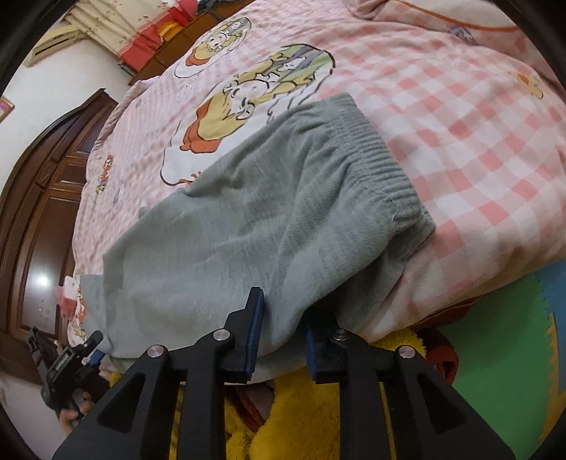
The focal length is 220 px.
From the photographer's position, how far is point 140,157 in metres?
0.43

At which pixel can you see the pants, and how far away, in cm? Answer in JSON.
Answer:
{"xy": [265, 212], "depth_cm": 14.4}

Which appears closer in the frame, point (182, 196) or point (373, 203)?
point (373, 203)

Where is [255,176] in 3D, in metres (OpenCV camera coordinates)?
(-0.019, -0.043, 0.149)

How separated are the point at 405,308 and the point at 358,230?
5.2 cm

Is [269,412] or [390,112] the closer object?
[390,112]

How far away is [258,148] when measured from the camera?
0.15m

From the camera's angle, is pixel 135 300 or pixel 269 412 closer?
pixel 135 300

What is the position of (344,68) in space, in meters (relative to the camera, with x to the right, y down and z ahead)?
(0.070, -0.195, 0.187)

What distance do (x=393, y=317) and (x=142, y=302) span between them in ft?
0.74

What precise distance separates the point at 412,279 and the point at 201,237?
0.15 m

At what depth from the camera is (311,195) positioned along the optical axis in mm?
107

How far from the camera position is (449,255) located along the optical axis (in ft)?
0.27

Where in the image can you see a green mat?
(495, 371)

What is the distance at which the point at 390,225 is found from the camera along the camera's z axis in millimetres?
79

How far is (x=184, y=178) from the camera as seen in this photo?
0.25 m

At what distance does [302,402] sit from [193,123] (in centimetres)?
42.4

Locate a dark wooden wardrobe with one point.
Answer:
(45, 195)

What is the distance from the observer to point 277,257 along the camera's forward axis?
119 millimetres

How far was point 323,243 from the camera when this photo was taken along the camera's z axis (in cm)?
9.5
